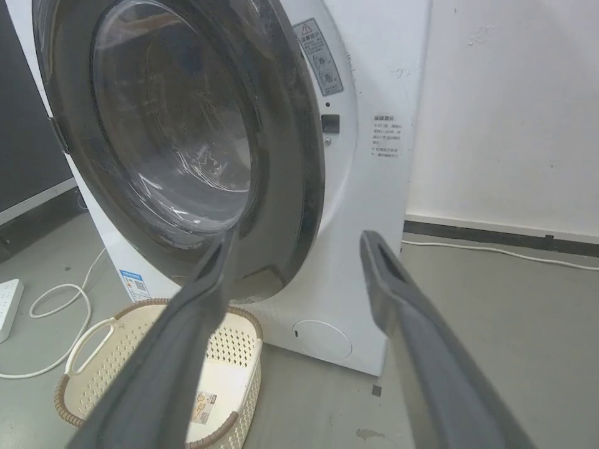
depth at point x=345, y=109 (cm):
35.8
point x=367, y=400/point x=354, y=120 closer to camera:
point x=354, y=120
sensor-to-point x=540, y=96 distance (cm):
70.4
